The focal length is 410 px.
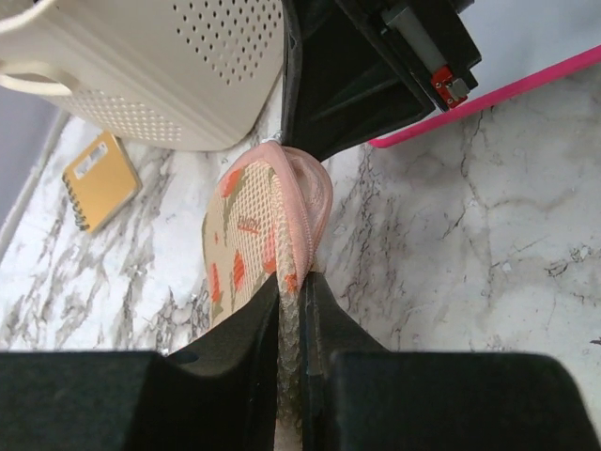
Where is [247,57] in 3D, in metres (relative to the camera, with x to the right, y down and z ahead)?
(-0.045, -0.143, 0.349)

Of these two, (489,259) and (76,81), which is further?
(76,81)

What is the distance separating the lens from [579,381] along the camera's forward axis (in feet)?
0.748

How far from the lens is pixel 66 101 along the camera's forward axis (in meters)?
0.361

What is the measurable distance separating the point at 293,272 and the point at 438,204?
0.636 feet

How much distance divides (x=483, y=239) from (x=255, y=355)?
9.48 inches

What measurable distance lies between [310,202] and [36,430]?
0.441 feet

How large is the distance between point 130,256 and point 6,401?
1.364ft

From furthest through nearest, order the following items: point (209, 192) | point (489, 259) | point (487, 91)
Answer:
point (209, 192) → point (489, 259) → point (487, 91)

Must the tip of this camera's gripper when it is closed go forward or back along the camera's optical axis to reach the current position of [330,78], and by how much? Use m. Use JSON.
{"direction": "forward", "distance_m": 0.021}

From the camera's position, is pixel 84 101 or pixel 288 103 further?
pixel 84 101

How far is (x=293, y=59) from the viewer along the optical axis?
0.153 m

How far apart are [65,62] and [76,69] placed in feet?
0.033

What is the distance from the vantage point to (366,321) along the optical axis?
293 millimetres

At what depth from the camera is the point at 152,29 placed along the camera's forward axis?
272mm

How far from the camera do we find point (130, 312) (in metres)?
0.397

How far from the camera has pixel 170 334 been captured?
1.208ft

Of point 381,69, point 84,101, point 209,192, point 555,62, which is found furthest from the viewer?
point 209,192

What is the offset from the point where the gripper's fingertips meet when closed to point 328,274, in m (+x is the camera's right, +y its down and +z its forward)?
(0.024, 0.018, 0.168)

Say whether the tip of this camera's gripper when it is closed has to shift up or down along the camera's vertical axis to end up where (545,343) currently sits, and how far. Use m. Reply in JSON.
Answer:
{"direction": "down", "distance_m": 0.052}

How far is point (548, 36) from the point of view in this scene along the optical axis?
20.7 centimetres

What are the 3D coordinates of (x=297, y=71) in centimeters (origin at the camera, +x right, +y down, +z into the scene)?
(-0.1, -6.0, 15.9)

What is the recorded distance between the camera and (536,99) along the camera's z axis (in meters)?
0.285

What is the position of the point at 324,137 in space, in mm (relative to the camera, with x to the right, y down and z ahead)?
(12, -42, 194)

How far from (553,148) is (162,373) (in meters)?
0.307

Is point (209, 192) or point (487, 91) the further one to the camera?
point (209, 192)

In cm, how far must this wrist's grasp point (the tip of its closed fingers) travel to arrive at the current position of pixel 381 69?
9.1
